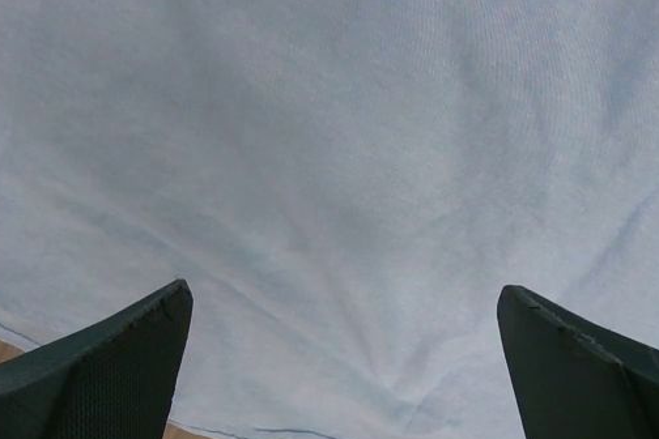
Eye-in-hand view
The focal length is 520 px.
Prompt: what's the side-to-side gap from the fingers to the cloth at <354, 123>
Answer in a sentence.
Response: Taken left-right from the claw, the cloth at <354, 123> is located 0.002 meters to the right.

